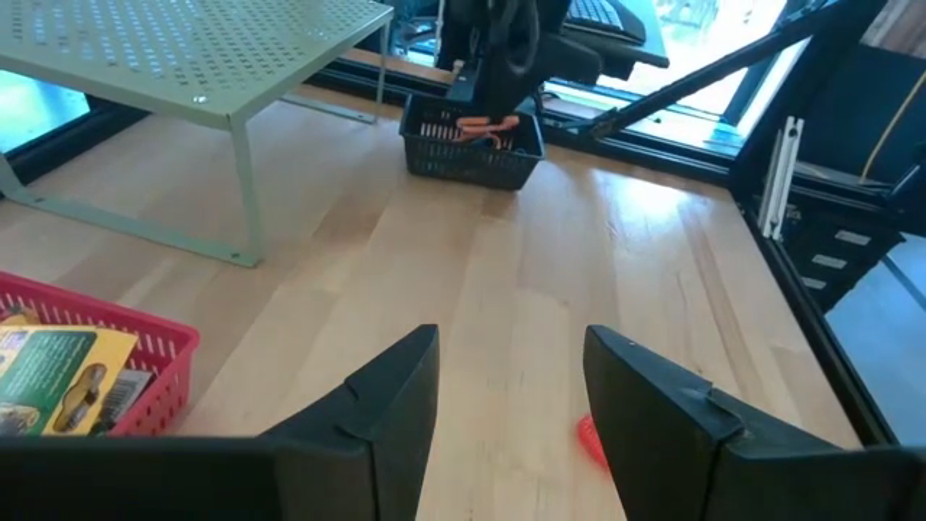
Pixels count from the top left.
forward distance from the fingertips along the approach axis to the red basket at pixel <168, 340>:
131 millimetres.
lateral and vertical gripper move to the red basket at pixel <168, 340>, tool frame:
177 millimetres to the left, 72 millimetres down.
